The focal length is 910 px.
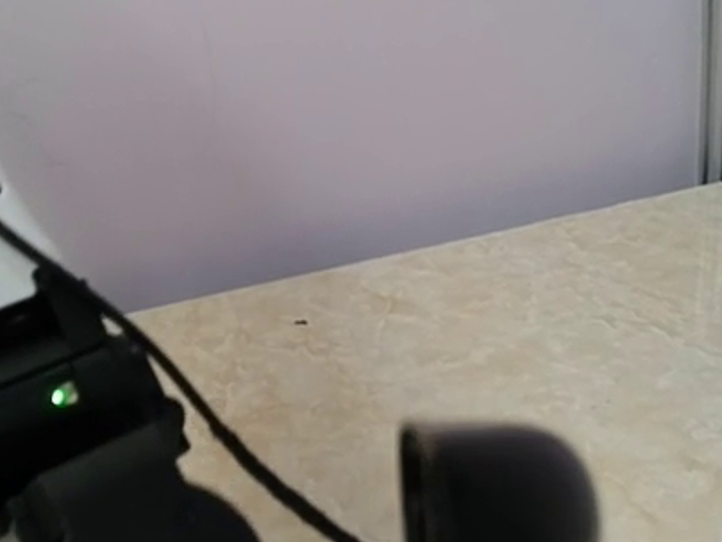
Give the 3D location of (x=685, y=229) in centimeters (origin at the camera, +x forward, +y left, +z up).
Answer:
(84.2, -30.7, 3.8)

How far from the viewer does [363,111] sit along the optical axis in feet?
2.77

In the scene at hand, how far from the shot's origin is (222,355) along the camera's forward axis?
726mm

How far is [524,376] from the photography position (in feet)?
2.15

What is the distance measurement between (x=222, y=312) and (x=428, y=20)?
0.33 m

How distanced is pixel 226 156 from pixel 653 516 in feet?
1.62

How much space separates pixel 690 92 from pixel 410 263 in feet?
1.23

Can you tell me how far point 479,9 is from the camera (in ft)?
2.75

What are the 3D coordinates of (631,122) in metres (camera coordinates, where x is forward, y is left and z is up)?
(0.938, -0.285, 0.155)

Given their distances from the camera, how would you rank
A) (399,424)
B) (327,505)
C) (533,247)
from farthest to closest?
1. (533,247)
2. (399,424)
3. (327,505)

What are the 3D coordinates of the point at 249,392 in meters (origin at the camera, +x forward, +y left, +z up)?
(0.674, 0.083, -0.091)

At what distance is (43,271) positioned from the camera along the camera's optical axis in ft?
1.01

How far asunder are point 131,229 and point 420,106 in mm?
296

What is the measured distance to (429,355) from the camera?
696 millimetres

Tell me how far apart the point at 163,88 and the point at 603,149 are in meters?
0.46

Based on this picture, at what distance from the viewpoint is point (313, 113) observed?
83.1cm

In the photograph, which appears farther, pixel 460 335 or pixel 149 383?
pixel 460 335

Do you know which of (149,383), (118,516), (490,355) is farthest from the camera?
(490,355)

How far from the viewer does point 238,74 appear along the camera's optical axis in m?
0.80

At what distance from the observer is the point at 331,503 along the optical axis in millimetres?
553

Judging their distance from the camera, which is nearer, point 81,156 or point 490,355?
point 490,355

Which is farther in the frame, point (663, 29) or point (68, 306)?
point (663, 29)

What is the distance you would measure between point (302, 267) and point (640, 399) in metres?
0.39
